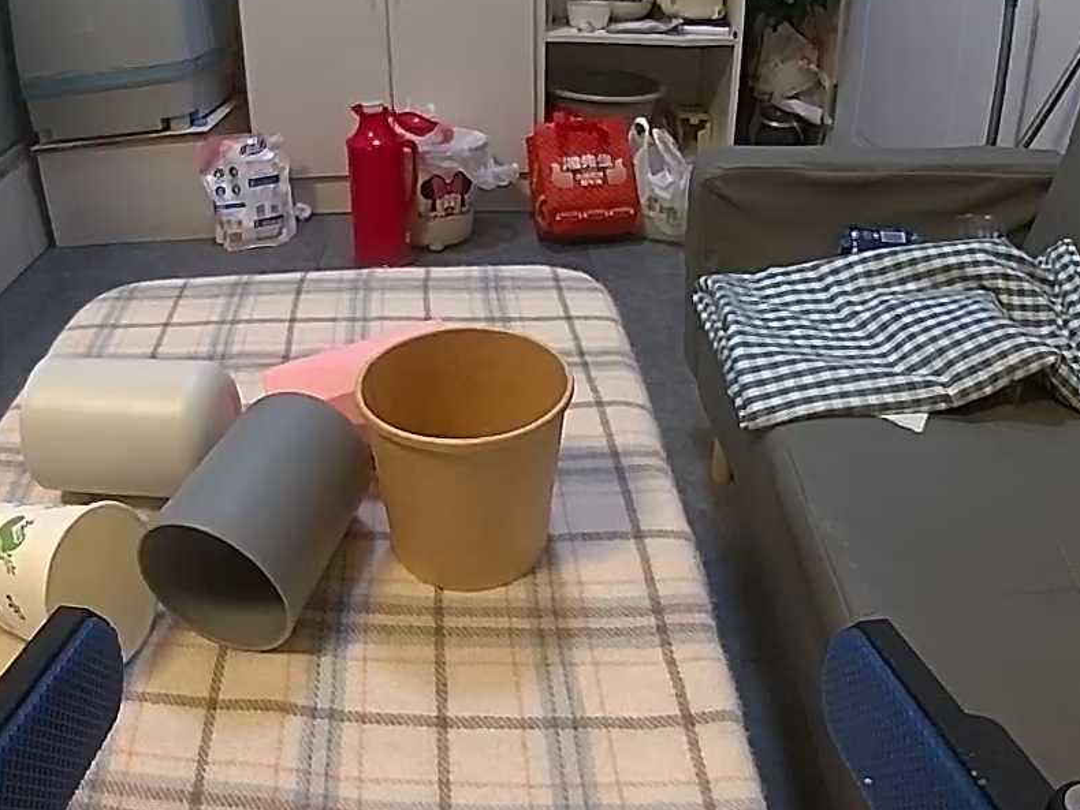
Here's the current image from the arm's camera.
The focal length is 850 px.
**Between the red flask @ (x=382, y=157) and the checked cloth @ (x=890, y=329), which is at greater depth? Tell me briefly.**
I'd go with the red flask.

**Between the pink box and the printed white cup @ (x=17, y=564), which is at greater depth? Tell me briefly.**
I'd go with the pink box.

**How long is the brown paper cup @ (x=465, y=410) please? Tell me briefly.**
It measures roughly 11.7 cm.

**Teleop here, how wide is the brown paper cup @ (x=465, y=410) so I can set the jaws? Tell me briefly.**
It's about 7.6 cm across.

**Range to the brown paper cup @ (x=465, y=410)? Tell me briefly.**
It's about 39.8 cm away.

